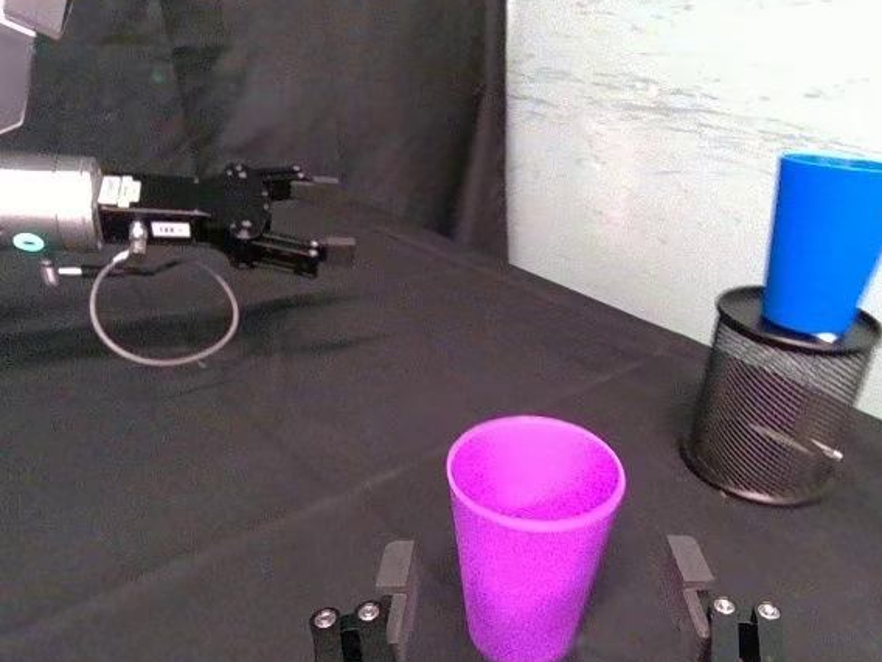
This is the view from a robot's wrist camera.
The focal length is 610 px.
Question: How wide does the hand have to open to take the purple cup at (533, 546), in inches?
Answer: 2.1 inches

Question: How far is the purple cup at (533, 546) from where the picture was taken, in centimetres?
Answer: 19.0 centimetres

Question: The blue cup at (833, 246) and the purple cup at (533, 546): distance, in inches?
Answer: 8.2 inches

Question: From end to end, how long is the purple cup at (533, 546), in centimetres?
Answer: 9.3 centimetres

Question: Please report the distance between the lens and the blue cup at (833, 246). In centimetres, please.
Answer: 28.6 centimetres

